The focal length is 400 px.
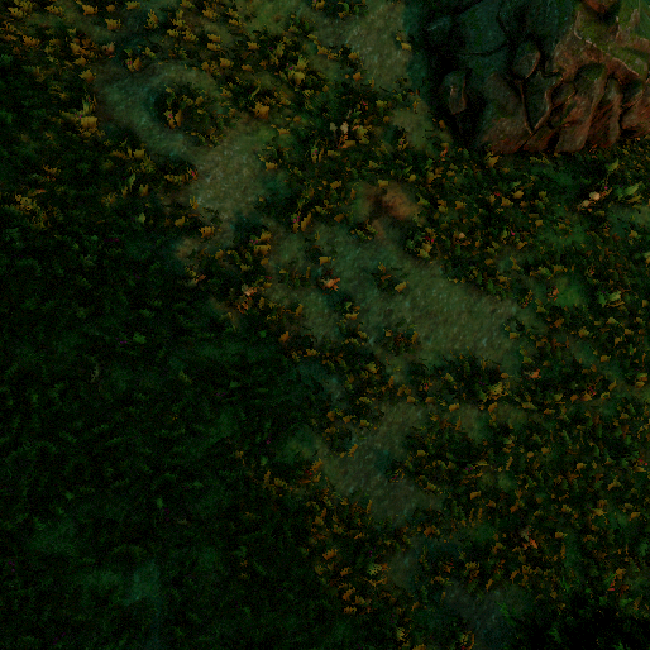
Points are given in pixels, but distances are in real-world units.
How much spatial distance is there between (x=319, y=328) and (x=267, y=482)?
324 cm

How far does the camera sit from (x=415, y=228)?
29.4 feet

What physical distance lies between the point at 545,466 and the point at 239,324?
293 inches

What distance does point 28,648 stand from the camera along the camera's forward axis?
19.7 ft

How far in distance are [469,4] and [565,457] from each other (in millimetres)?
10957

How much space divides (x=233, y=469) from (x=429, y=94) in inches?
386

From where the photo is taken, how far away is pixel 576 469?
890cm

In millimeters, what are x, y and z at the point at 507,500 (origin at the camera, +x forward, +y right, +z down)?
(8809, 4017, 3840)

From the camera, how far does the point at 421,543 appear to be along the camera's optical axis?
28.1ft

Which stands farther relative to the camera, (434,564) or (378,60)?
(378,60)

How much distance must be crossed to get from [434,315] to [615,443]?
5115 mm

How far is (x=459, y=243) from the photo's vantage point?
9.07 meters

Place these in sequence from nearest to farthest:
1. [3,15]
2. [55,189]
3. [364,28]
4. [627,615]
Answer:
[627,615] → [55,189] → [3,15] → [364,28]

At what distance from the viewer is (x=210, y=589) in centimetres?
725

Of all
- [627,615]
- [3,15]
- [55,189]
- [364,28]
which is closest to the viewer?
[627,615]

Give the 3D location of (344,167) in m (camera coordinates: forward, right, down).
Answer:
(9.03, 0.45, -3.54)

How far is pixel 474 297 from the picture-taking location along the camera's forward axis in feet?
29.8

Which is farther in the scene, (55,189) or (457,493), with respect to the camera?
(457,493)

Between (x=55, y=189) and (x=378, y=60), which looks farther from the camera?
(x=378, y=60)

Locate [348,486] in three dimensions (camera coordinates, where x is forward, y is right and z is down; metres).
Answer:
(8.51, 0.50, 3.38)

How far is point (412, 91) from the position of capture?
9.78m

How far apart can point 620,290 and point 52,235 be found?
38.9 ft

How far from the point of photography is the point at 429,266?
8.95 meters
